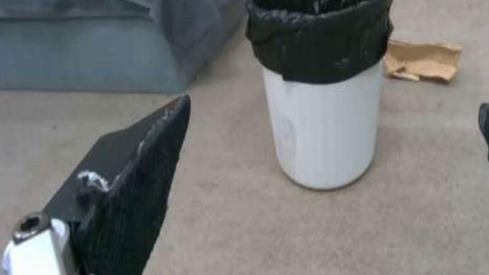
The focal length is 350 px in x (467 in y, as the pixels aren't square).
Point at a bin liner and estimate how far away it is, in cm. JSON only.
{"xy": [319, 24], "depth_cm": 48.1}
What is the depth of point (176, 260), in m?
0.533
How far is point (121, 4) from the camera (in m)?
0.852
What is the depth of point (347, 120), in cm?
56.4
